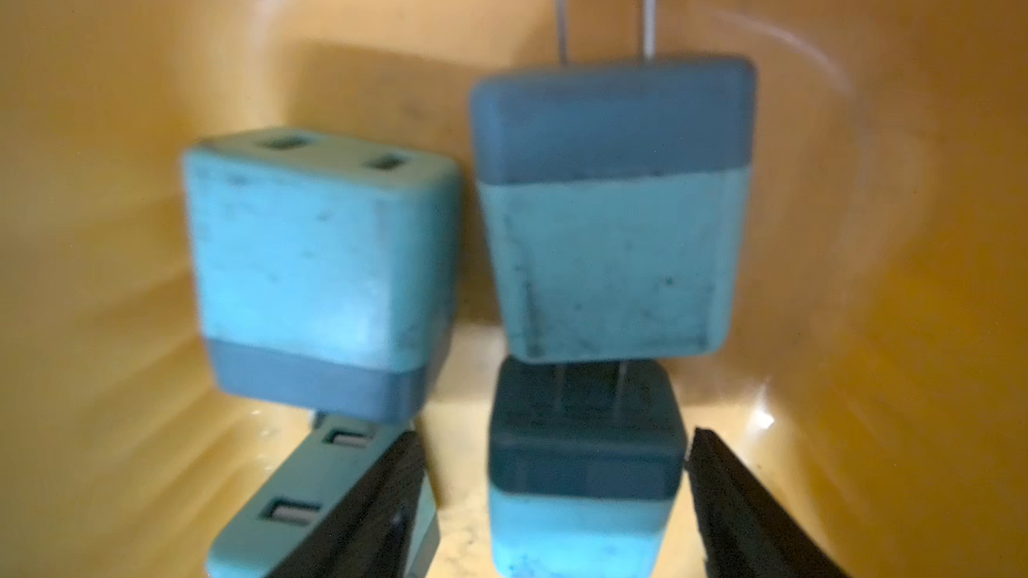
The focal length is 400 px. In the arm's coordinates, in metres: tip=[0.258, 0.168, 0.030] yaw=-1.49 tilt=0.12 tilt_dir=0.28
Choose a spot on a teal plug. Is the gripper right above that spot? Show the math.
Teal plug: pixel (580, 494)
Going straight down, the gripper lands at: (560, 461)
Offset right in the image ~ 0.004 m
Offset up in the image ~ 0.005 m (measured in the arm's xy plane; from this camera angle, the point appears below the landing spot)
Image right, in the arm's axes = (cos(yaw), sin(yaw)) = (cos(-1.49), sin(-1.49)) = (0.081, -0.997)
Image up, in the arm's axes = (-sin(yaw), cos(yaw)) = (0.997, 0.081)
Move = offset right * image right + offset up * image up = 0.004 * (0.081, -0.997) + 0.005 * (0.997, 0.081) = (0.005, -0.004) m
New position = tip + move = (0.258, 0.168) + (0.005, -0.004) = (0.263, 0.164) m
Distance to move = sqrt(0.005**2 + (-0.004)**2) = 0.006 m
Lined up (within 0.02 m)? 0.006 < 0.02, so yes
